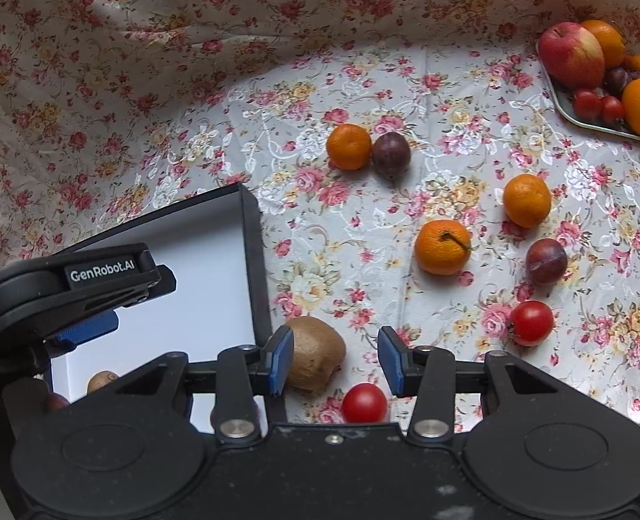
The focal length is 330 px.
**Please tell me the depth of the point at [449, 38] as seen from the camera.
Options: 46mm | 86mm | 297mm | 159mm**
297mm

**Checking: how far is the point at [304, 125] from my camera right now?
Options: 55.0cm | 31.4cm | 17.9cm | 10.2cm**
31.4cm

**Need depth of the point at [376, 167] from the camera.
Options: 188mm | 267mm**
267mm

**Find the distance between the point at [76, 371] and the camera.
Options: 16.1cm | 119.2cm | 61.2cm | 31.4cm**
31.4cm

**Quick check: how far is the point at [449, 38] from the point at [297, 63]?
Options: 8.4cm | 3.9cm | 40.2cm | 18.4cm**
18.4cm

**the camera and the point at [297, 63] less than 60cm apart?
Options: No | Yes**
Yes

